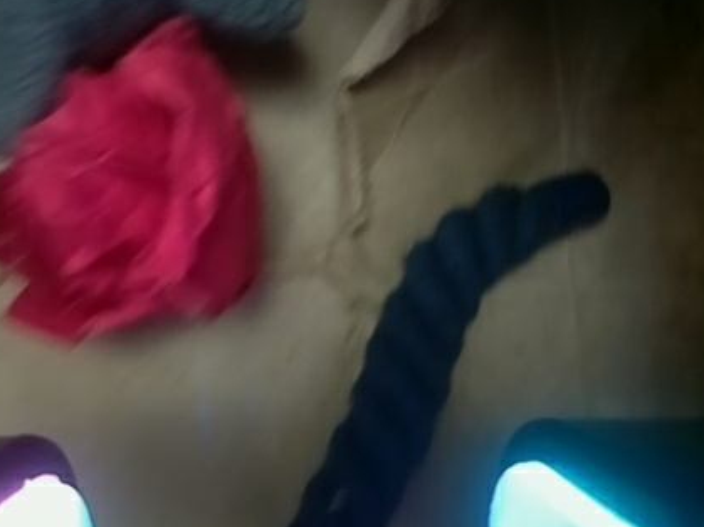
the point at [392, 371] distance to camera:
11.0 cm
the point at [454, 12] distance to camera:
11.8 cm
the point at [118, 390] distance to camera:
11.2 cm
